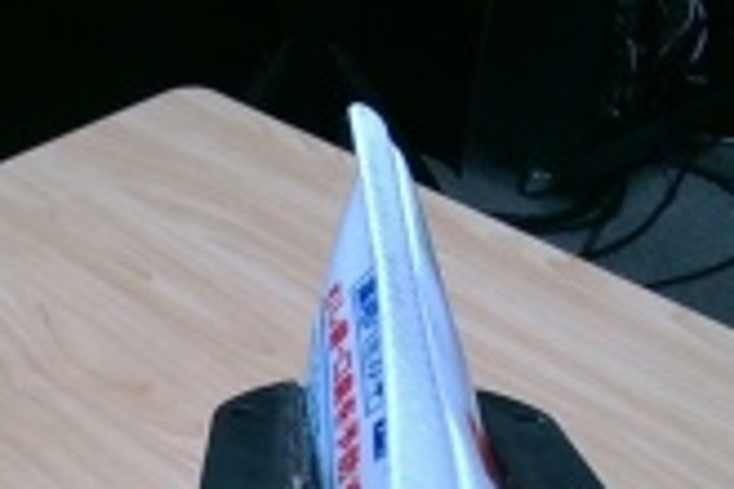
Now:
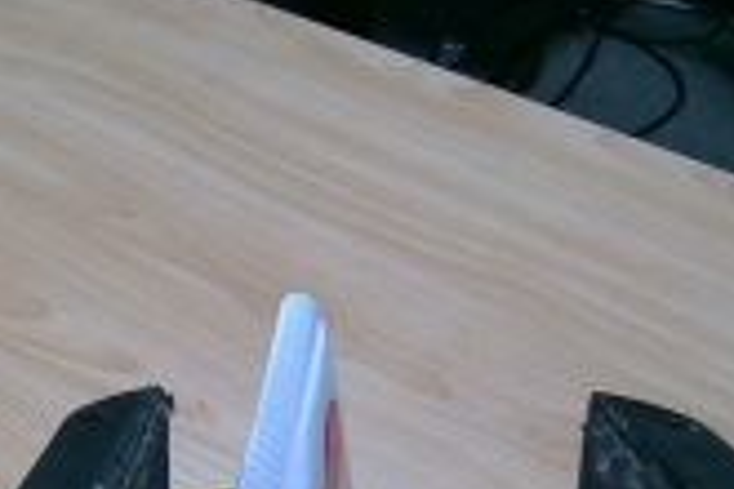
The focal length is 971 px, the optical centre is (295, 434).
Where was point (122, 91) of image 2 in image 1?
[266, 241]
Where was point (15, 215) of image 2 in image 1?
[176, 345]
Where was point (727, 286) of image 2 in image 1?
out of view
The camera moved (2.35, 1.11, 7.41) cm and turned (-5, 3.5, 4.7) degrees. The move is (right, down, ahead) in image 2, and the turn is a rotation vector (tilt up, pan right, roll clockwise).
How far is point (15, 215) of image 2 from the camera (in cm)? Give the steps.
Same point in image 1: (176, 345)
Lens distortion: small
With the camera's turn undone = (176, 345) rotated by (5, -3.5, -4.7) degrees = (103, 270)
Shift in x = 103 - 15 = 88 px
Pixels from centre = 103 - 295 = -192 px
Depth = (focal length · move right - pixels from centre · move ahead) / shift = (971 · 2.35 - (-192) · 7.41) / 88 = (2281.85 - (-1422.72)) / 88 = 3704.57 / 88 = 42.1 cm
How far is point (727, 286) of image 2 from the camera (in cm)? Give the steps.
Same point in image 1: out of view, so can't triangulate
Estimated depth ≈ 36.2 cm
